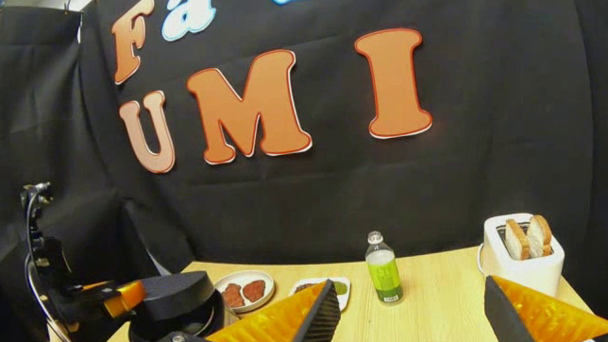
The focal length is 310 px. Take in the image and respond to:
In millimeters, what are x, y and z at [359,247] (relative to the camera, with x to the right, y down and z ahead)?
(155, 262, 878)

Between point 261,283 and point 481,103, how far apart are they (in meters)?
0.82

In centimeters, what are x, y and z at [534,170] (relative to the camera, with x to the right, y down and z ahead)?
(60.8, 0.9, 63.4)

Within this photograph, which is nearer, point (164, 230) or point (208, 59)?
point (208, 59)

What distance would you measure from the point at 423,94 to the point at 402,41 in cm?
16.5

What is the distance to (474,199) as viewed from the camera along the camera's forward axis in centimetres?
72.1

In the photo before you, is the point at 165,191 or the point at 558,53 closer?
the point at 558,53

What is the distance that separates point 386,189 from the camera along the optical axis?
794mm

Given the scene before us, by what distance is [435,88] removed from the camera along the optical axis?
26.34 inches

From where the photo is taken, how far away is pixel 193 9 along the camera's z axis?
2.639 feet

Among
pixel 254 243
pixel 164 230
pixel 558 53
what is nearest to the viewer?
pixel 558 53

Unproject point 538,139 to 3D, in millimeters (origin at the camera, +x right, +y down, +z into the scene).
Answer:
(602, -88, 607)

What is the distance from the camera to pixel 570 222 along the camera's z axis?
63.0 cm

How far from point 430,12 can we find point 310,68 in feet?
1.15

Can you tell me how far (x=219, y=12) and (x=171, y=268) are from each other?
1183 mm

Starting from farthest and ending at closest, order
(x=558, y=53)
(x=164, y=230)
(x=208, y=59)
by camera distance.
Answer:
1. (x=164, y=230)
2. (x=208, y=59)
3. (x=558, y=53)

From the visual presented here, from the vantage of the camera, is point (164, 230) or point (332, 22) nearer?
point (332, 22)

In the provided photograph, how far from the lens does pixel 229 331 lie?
103mm

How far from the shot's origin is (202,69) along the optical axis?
0.84m

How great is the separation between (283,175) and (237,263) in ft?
1.53

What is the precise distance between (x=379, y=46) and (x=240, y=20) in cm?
41.7

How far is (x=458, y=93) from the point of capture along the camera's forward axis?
65.3 cm

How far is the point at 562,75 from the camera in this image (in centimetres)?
53.1
